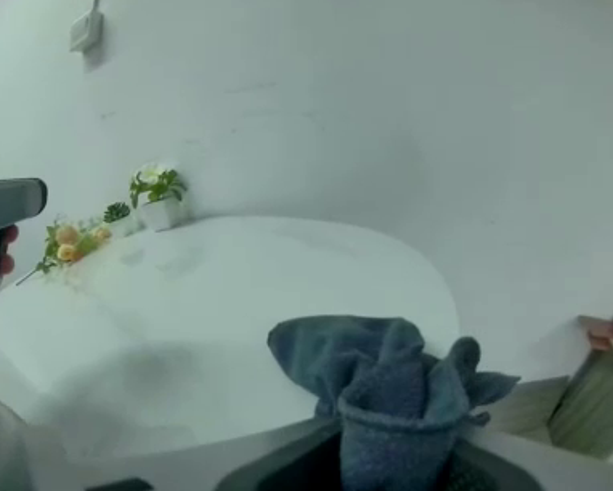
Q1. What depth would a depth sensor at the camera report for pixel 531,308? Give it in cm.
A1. ~48.7 centimeters

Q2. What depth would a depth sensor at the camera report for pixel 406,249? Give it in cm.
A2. ~29.9 centimeters

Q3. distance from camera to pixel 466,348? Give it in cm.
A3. ~9.0 centimeters

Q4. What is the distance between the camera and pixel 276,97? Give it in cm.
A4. ~49.0 centimeters

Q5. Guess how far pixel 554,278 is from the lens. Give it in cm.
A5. ~44.1 centimeters

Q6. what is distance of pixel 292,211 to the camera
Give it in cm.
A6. ~56.1 centimeters

